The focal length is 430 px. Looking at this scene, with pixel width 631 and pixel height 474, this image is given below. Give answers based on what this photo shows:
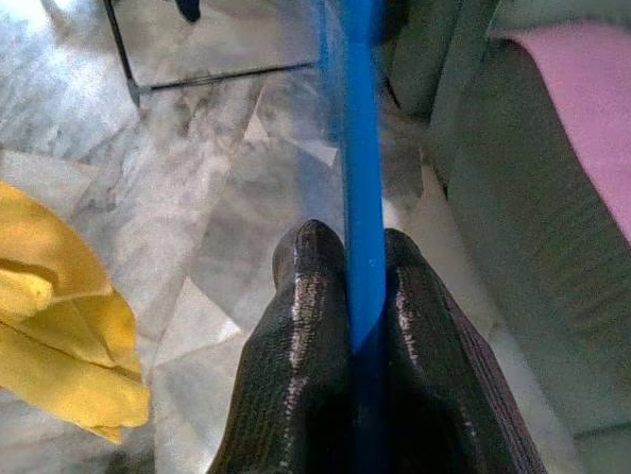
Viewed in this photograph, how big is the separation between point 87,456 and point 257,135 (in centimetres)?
78.8

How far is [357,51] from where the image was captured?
0.076 m

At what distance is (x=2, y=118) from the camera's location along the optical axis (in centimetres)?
109.5

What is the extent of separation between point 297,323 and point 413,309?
0.68 inches

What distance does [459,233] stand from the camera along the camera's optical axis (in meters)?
0.991

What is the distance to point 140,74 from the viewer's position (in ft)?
4.060

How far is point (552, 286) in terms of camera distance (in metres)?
0.634

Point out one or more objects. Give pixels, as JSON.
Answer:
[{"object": "blue plastic hanger", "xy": [355, 95]}]

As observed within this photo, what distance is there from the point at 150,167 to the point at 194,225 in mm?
215

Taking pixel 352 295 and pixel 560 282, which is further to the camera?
pixel 560 282

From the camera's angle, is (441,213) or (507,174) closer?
(507,174)

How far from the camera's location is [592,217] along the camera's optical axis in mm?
539

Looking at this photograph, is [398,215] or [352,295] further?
[398,215]

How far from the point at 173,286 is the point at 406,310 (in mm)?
867

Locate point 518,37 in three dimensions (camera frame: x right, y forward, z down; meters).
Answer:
(0.303, 0.639, -0.297)

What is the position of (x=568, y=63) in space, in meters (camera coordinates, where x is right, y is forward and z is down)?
(0.360, 0.610, -0.247)

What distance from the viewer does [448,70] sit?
2.971 ft

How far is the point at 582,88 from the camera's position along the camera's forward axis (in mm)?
592
